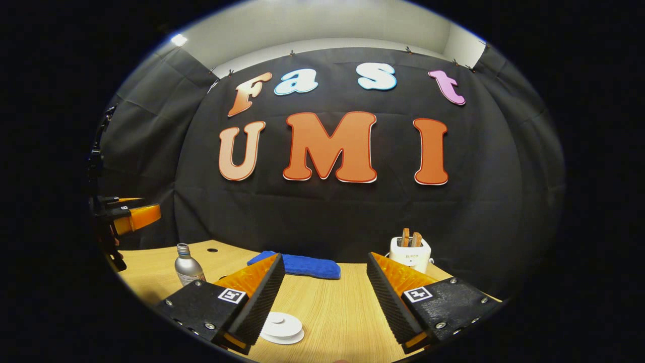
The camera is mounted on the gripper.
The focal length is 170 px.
Prompt: Compute the depth of the folded blue cloth located at column 297, row 264 in camera coordinates. Give it in inches.
Response: ~23.0 inches

Prompt: What distance is the white toaster located at column 410, row 254 from the camera at, in inches?
Response: ~14.3 inches

Prompt: Depth order question: does the surface at column 445, row 167 come after the surface at column 206, row 251 going away from the camera?
Response: no

Prompt: Is the surface at column 409, row 126 nearer the camera than the surface at column 301, row 146 is?
Response: yes

